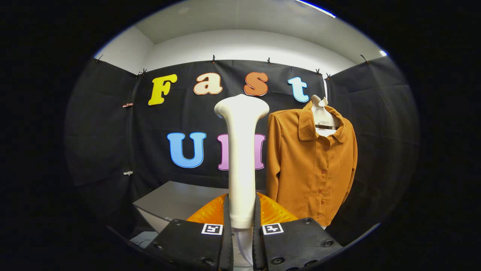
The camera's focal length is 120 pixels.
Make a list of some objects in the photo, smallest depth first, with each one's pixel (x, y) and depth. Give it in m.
1. brown button-up shirt: [310, 174]; 0.377 m
2. white clothes hanger: [325, 122]; 0.385 m
3. colorful letter cutout: [161, 84]; 0.758 m
4. colorful letter cutout: [175, 139]; 0.819 m
5. colorful letter cutout: [209, 82]; 0.844 m
6. colorful letter cutout: [256, 85]; 0.889 m
7. colorful letter cutout: [298, 86]; 0.921 m
8. colorful letter cutout: [259, 139]; 0.924 m

